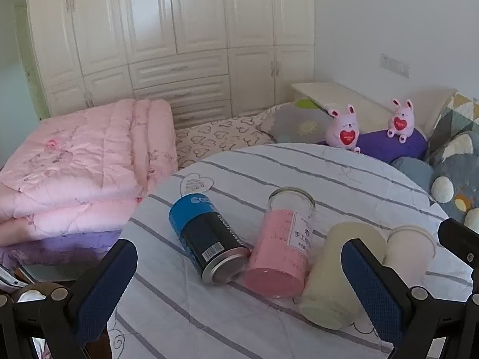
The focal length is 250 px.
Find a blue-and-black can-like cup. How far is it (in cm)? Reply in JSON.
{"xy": [215, 248], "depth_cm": 25.3}
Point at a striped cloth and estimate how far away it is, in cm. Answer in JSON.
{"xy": [201, 355], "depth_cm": 19.8}
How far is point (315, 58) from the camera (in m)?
1.98
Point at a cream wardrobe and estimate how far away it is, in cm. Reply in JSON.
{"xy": [188, 6], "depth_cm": 154.6}
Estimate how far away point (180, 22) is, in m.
1.61
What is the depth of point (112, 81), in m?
1.70
